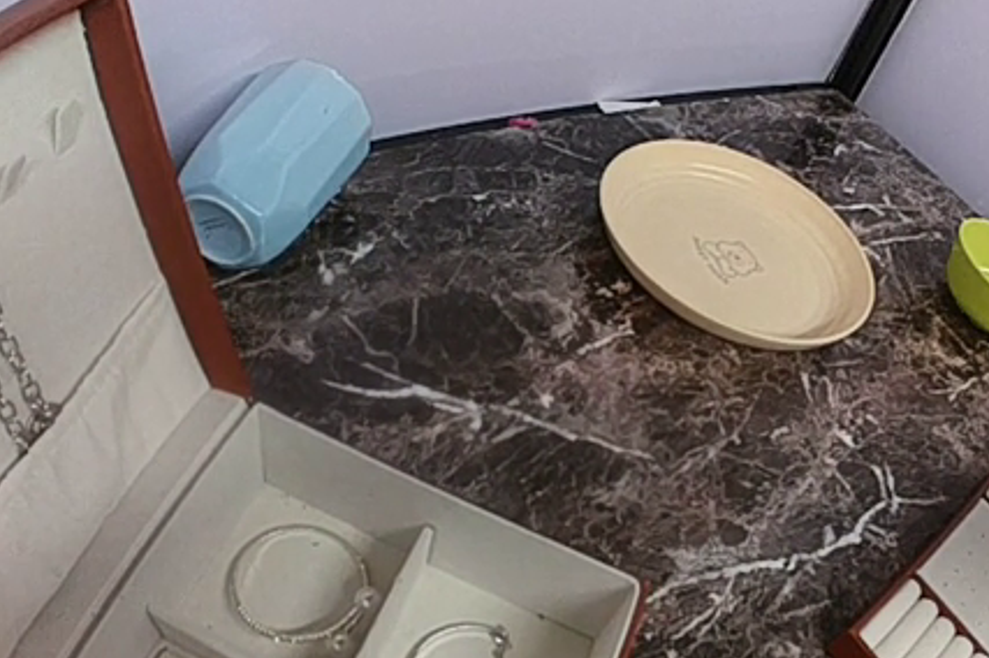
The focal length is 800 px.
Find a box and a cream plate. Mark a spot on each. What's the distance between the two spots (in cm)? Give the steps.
Box: at (59, 647), depth ≈ 21.3 cm
Cream plate: at (723, 237), depth ≈ 53.9 cm
Gap in the image plane ≈ 33.3 cm
Depth gap = 53.9 - 21.3 = 32.6 cm
Total distance = sqrt(gap in the image plane^2 + depth gap^2) = sqrt(33.3^2 + 32.6^2) = 46.6 cm
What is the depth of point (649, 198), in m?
0.53
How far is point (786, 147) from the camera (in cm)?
66.6
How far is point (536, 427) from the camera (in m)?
0.40
